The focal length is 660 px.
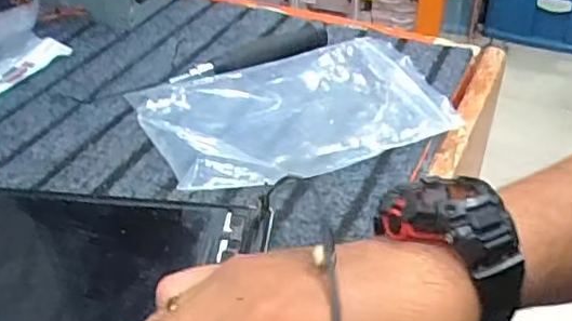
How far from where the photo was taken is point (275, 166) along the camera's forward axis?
1.296ft

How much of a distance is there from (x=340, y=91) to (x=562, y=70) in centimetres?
183.5

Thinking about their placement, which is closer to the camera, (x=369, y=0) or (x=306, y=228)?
(x=306, y=228)

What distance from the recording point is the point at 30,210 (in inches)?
14.13

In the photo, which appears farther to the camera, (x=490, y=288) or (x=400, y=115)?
(x=400, y=115)

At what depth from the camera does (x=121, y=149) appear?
0.417 metres

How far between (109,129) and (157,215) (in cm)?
10.0

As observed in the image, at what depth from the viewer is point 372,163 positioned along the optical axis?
402mm

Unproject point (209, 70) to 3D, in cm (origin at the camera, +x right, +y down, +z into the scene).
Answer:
(-5.4, -6.4, 47.3)

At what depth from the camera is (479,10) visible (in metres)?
2.182

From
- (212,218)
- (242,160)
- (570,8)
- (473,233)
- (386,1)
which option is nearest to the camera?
(473,233)

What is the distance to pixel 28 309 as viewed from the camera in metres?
0.309

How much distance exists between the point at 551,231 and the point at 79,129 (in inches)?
11.95

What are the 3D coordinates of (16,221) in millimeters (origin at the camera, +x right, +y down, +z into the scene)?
(-143, 32, 352)

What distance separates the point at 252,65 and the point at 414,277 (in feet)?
0.928

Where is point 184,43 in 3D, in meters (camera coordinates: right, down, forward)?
(-0.080, -0.092, 0.527)

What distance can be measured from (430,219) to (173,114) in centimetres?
23.3

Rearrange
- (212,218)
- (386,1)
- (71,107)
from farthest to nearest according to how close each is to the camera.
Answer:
(386,1), (71,107), (212,218)

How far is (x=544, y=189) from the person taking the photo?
28.5 centimetres

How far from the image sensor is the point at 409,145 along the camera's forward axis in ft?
1.345

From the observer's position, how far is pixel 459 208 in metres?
0.247

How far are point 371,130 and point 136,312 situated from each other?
0.627 feet
